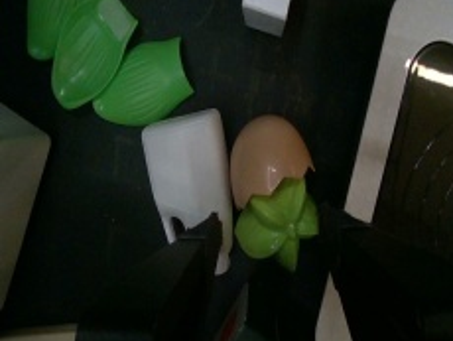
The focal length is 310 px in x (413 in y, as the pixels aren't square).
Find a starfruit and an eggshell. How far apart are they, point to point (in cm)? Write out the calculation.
Starfruit: pixel (278, 223), depth ~ 14.6 cm
Eggshell: pixel (270, 152), depth ~ 14.7 cm
Gap in the image plane ~ 2.5 cm
Depth gap = 14.7 - 14.6 = 0.1 cm
Distance = sqrt(gap in the image plane**2 + depth gap**2) = sqrt(2.5**2 + 0.1**2) = 2.5 cm
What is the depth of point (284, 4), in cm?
13.3
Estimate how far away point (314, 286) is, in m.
0.188
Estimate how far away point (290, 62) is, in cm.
17.1
